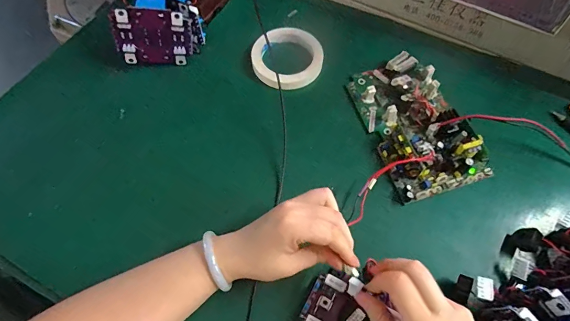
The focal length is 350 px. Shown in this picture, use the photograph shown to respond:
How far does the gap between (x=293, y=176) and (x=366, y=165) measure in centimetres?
9.4

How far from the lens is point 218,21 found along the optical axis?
0.559 metres

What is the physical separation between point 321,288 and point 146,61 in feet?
1.289

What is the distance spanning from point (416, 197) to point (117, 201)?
460 millimetres

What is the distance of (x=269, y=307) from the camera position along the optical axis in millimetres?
375

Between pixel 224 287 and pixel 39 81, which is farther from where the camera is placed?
pixel 39 81

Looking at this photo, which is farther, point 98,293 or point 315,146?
point 315,146

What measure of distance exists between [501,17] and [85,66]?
599mm

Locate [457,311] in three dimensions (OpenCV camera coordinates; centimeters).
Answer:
(14.3, 12.5, 28.8)

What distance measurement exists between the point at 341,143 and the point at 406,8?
0.235m

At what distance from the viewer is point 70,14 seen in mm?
873

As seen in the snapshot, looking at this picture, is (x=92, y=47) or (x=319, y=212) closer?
(x=319, y=212)

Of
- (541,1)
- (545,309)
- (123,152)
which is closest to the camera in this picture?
(545,309)

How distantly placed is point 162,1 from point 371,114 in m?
0.323

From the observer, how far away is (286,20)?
22.13 inches

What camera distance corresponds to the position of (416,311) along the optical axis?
0.910 ft

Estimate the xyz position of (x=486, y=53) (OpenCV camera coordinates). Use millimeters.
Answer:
(290, -153, 500)

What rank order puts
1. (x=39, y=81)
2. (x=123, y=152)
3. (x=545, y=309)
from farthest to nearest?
(x=123, y=152)
(x=39, y=81)
(x=545, y=309)

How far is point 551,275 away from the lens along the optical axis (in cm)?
35.7

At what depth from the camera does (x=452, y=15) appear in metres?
0.492

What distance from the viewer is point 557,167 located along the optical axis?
445 millimetres

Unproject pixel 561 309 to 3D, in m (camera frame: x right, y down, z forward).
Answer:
(0.238, 0.128, 0.300)

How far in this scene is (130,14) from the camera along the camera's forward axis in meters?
0.449
